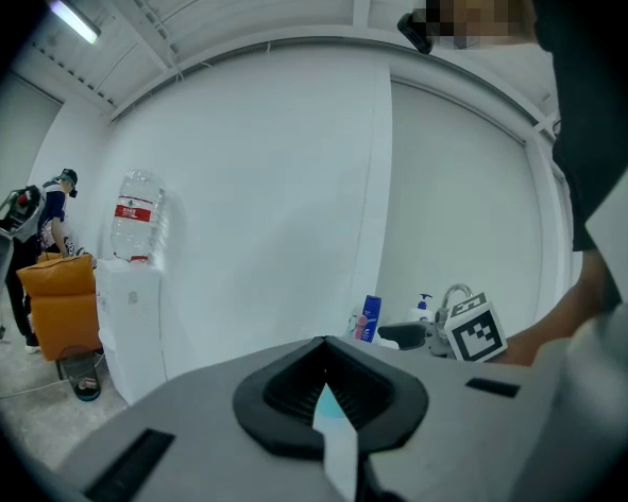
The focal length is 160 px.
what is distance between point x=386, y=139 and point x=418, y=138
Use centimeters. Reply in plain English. It comes to 39.0 cm.
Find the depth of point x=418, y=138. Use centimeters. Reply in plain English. Around 75.6 cm.
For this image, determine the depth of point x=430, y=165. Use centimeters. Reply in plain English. 73.6 cm, roughly.
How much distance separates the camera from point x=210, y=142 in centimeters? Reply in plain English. 71.9 cm.
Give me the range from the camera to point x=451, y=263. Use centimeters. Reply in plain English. Looks like 68.1 cm.
